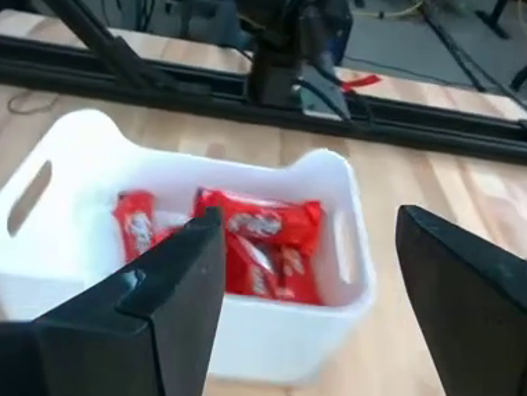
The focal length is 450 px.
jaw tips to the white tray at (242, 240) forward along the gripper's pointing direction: 163 mm
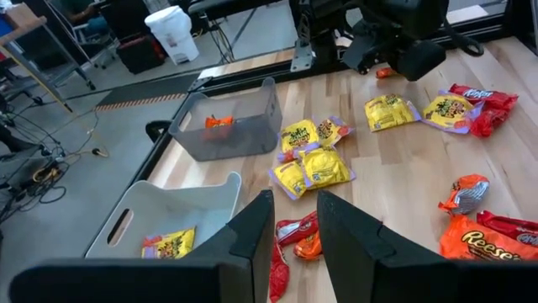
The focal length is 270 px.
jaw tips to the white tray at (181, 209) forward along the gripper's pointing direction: 292 mm
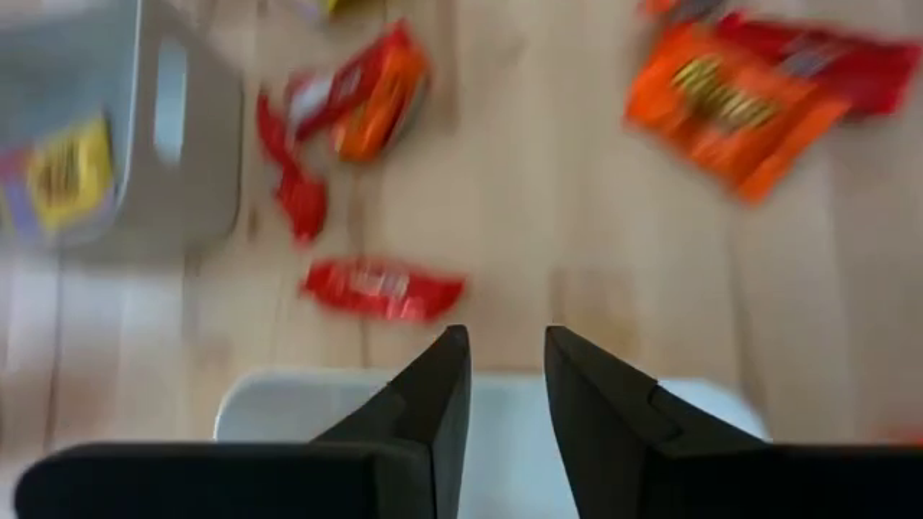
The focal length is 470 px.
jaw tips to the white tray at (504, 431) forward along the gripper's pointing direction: 95 mm
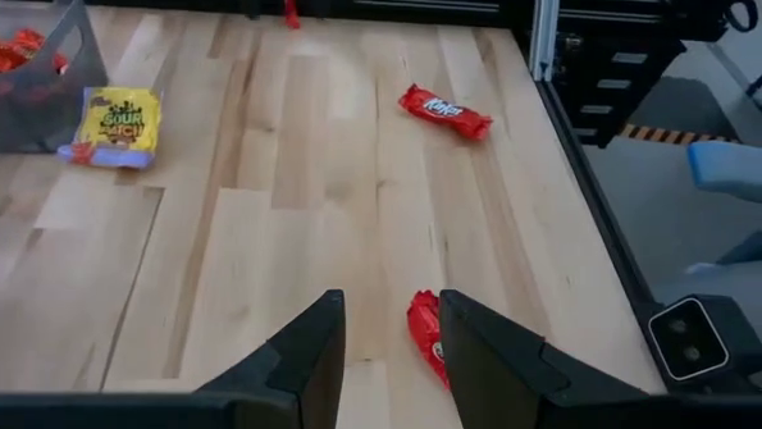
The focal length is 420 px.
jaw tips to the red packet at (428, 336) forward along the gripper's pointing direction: 129 mm
